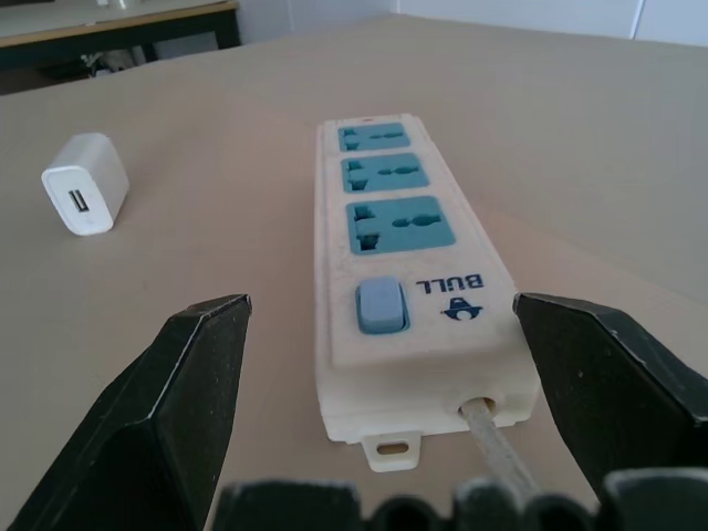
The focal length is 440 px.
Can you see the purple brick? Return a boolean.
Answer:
False
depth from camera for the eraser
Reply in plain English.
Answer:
This image doesn't seem to have an eraser in it.
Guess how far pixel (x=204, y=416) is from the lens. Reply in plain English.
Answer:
Roughly 7.1 centimetres.
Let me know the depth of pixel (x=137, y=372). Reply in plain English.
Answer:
6.4 centimetres.
